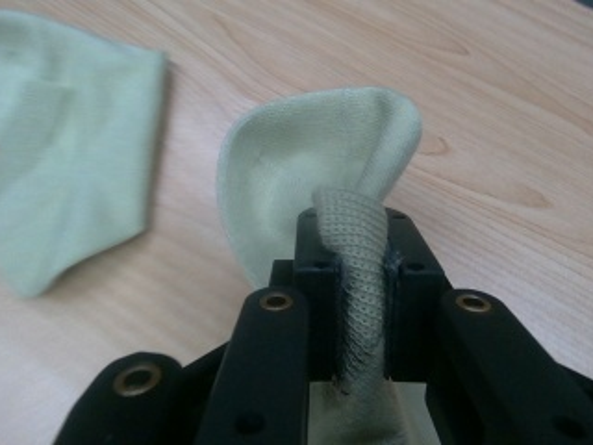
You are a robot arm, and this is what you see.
Q: i need the depth for pixel (354, 314)
Answer in mm.
A: 83 mm
Q: i need the depth for pixel (10, 177)
Answer in mm.
A: 171 mm
Q: i need the depth for pixel (530, 158)
Answer in mm.
A: 184 mm
Q: i need the depth for pixel (214, 91)
Answer in mm.
A: 192 mm
Q: i need the depth for pixel (232, 97)
Answer in mm.
A: 191 mm
Q: i need the depth for pixel (152, 167)
Answer in mm.
A: 173 mm
